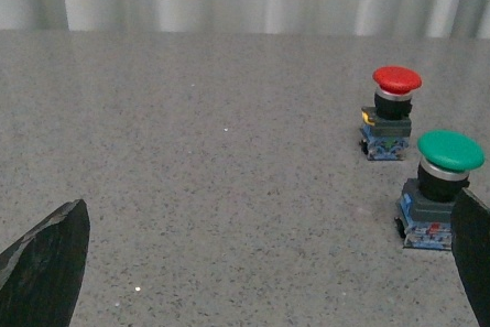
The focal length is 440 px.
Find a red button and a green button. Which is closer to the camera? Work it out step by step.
Red button: at (394, 78), depth ≈ 35.5 cm
Green button: at (450, 150), depth ≈ 26.3 cm
Depths: 26.3 < 35.5
Answer: green button
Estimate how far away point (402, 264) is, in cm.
28.3
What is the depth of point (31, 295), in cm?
7.4
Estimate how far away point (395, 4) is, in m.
0.669
